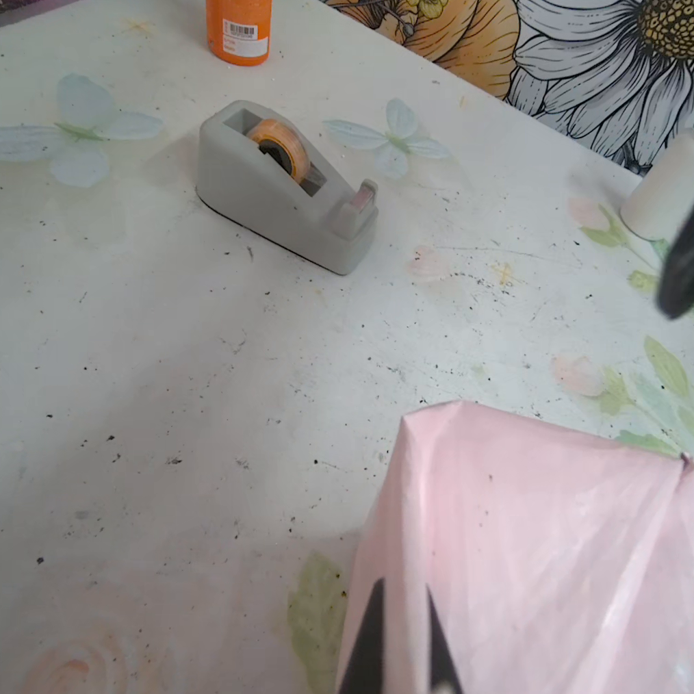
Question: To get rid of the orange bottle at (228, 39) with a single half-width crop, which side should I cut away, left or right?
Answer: Left.

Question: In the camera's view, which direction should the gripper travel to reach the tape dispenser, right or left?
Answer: Left.

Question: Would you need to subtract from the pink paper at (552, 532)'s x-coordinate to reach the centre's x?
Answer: Yes.

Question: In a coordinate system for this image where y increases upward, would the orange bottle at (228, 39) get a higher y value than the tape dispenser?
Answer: Yes.

